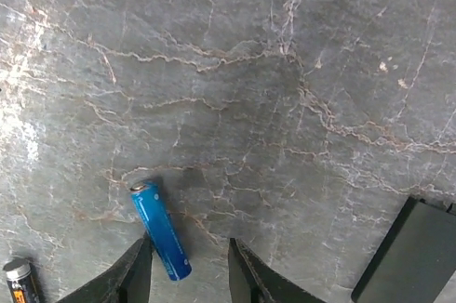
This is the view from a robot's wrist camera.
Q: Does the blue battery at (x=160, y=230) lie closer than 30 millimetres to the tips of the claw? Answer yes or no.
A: Yes.
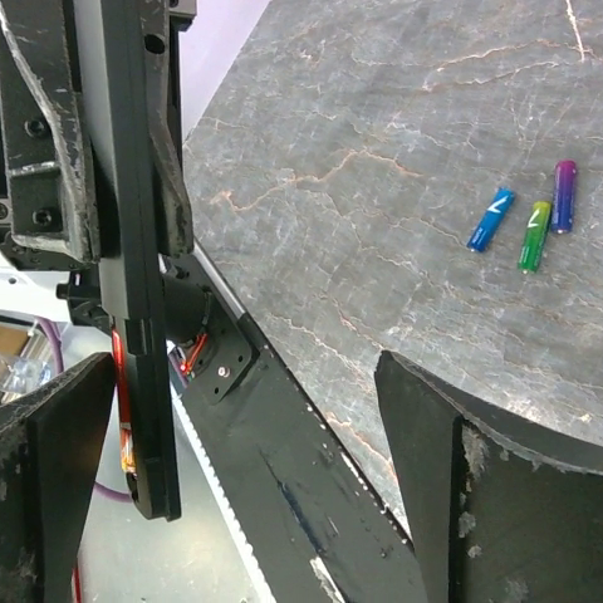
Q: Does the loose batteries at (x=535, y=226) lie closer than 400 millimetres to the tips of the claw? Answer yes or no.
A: Yes.
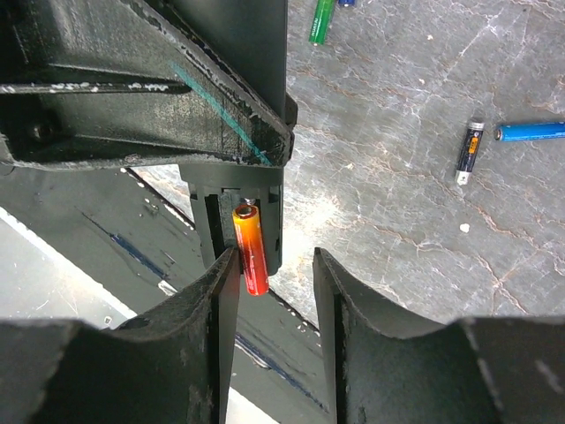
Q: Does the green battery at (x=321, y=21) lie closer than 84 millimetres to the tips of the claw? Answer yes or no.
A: No.
